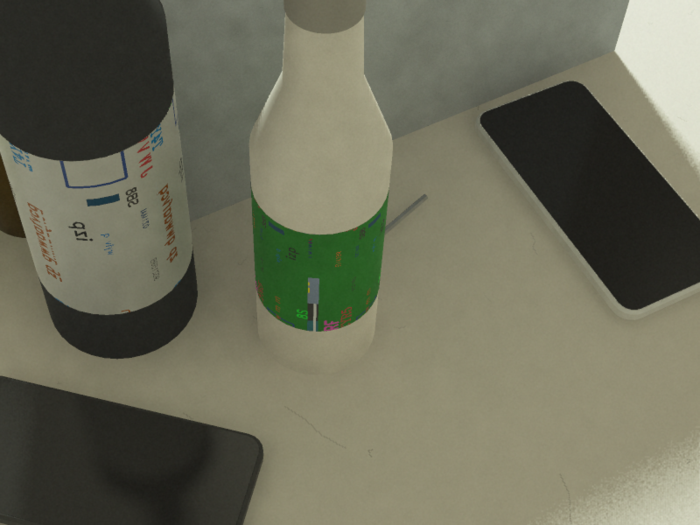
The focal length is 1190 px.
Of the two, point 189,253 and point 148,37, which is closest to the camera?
point 148,37

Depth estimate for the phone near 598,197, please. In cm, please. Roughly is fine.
approx. 65 centimetres

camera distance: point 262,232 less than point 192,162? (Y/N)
Y

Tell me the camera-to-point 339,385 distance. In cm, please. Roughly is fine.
approx. 59 centimetres

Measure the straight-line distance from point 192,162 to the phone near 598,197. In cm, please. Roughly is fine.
approx. 22 centimetres

